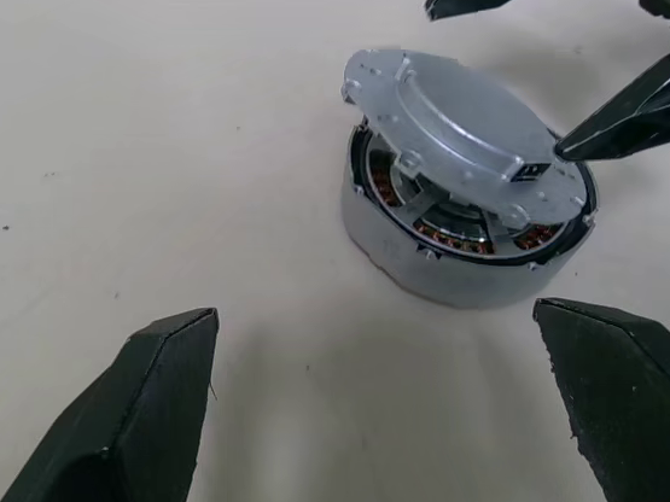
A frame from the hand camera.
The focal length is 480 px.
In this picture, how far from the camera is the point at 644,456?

2.7 in

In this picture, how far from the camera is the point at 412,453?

5.2 in

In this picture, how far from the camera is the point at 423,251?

5.7 in

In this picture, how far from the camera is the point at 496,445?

5.3 in

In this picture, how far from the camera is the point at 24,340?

5.3 in

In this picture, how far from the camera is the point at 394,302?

6.3 in

